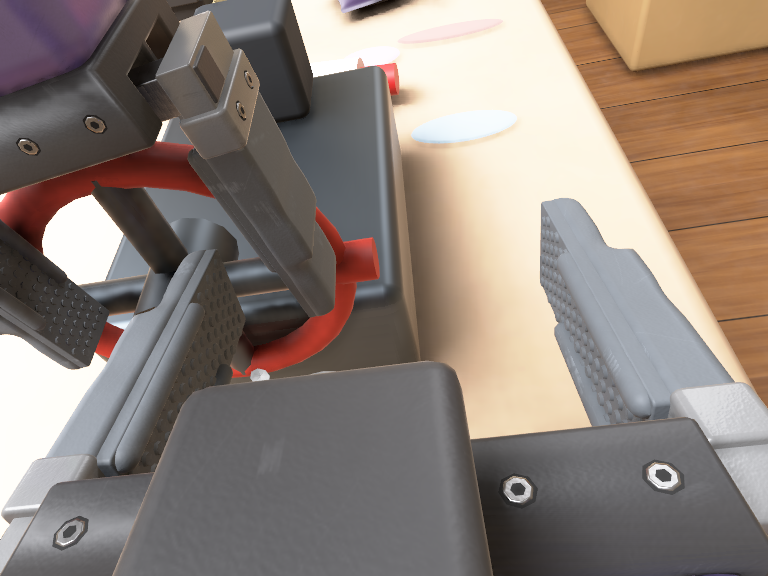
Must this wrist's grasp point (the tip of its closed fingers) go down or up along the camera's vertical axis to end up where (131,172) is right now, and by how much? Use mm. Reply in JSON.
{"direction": "up", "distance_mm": 31}

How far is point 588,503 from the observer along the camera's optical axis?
6.3 centimetres

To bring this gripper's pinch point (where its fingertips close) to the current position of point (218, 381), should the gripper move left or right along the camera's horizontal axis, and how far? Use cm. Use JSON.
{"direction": "left", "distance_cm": 4.4}

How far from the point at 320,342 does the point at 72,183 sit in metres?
0.125

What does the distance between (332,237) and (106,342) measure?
13.2 cm

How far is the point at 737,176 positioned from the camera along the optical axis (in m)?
1.371

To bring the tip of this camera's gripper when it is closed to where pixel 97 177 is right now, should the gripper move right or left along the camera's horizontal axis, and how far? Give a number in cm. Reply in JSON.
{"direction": "left", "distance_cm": 9.5}

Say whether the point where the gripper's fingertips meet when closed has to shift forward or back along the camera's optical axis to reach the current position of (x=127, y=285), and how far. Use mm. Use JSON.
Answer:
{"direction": "forward", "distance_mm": 67}

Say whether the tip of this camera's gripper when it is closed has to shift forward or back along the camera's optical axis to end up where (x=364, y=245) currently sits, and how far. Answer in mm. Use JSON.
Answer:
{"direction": "forward", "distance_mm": 55}

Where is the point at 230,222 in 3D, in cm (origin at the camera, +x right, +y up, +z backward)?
(-9.4, 4.0, -31.4)

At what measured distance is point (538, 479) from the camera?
0.066 meters

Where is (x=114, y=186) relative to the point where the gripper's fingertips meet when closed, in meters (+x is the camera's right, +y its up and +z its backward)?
(-0.092, 0.027, -0.018)

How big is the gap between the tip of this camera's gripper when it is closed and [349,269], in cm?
5.6

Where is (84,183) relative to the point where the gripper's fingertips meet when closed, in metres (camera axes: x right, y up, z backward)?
(-0.100, 0.028, -0.016)

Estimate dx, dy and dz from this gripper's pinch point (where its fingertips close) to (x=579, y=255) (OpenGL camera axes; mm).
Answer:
(47, 0, 37)

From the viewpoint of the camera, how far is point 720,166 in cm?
140.4

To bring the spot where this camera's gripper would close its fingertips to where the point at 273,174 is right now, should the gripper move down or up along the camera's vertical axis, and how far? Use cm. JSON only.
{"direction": "up", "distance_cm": 2.4}

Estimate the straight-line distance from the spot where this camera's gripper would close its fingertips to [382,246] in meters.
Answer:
0.122

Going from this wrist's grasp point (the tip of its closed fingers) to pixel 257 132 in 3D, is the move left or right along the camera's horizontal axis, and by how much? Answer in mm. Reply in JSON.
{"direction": "left", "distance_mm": 34}
